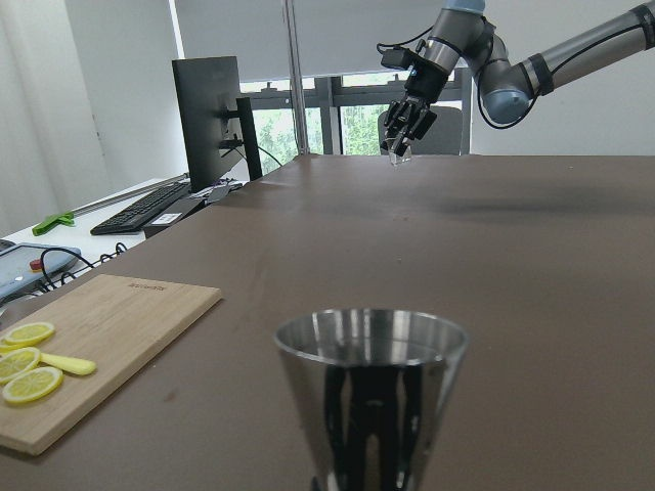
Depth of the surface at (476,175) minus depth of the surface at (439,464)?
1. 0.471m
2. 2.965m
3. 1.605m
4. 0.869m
4

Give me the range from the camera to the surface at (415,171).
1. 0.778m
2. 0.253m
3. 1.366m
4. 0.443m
3

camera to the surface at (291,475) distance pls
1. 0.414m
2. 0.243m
1

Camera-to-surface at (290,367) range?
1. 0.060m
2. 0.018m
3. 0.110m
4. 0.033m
3

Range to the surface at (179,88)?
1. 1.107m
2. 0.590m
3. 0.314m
1

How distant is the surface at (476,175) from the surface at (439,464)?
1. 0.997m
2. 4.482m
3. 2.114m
1

